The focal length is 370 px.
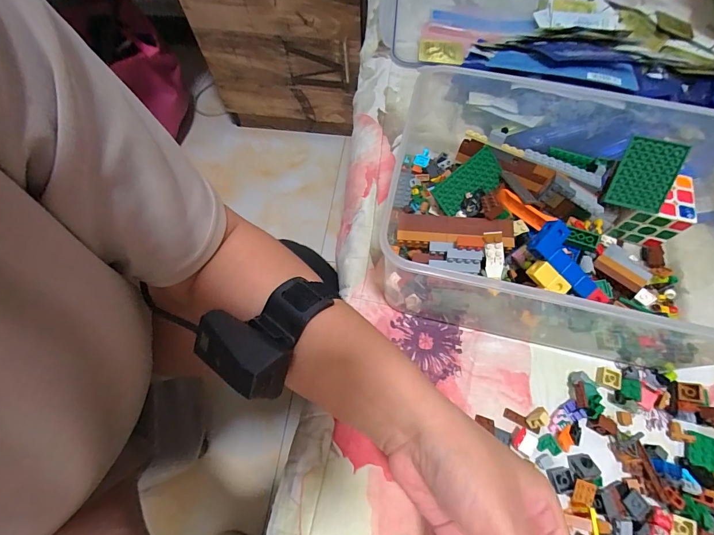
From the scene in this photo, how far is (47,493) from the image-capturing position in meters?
0.23

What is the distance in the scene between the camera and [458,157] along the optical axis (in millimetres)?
406

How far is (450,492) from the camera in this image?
0.19m

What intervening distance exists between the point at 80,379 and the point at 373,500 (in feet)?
0.74

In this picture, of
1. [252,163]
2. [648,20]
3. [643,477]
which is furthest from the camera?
[252,163]

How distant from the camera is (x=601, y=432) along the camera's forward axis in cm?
31.1

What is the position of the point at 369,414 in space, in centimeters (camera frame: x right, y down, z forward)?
(0.8, 9.0, 22.7)

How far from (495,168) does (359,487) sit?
33.0 centimetres

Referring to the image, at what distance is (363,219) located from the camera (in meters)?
0.41

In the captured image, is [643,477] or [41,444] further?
[643,477]

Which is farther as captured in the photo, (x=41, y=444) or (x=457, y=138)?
(x=457, y=138)

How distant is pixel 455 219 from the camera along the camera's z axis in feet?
1.20

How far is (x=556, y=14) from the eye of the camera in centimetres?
54.2

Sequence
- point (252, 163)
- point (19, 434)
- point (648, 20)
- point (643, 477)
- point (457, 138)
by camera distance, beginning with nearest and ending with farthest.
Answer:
point (19, 434) → point (643, 477) → point (457, 138) → point (648, 20) → point (252, 163)

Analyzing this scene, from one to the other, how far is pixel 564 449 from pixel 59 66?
0.42m

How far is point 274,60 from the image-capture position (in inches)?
35.25

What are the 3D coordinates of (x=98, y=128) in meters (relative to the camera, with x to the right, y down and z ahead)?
(-0.134, -0.072, 0.194)

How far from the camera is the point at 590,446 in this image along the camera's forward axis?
305mm

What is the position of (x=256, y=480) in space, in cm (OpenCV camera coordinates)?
(-19.5, 41.2, 72.5)

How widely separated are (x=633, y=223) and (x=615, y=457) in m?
0.23

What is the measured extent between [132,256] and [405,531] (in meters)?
0.28

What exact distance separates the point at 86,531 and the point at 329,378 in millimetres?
303
